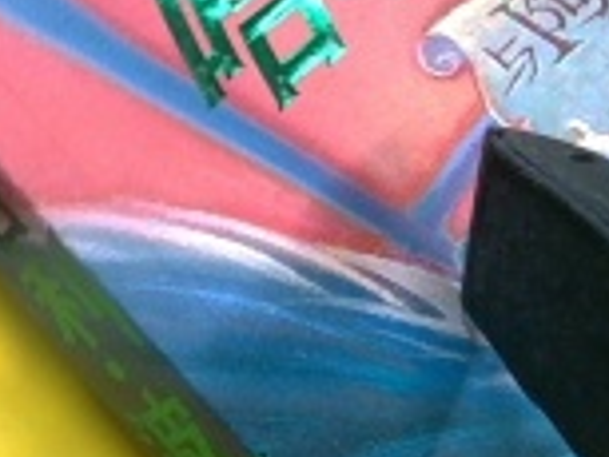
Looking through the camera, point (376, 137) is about 10.6 cm away.
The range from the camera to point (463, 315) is 10.7 cm.
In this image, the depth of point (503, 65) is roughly 14.1 cm.
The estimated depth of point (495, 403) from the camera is 10.6 cm.
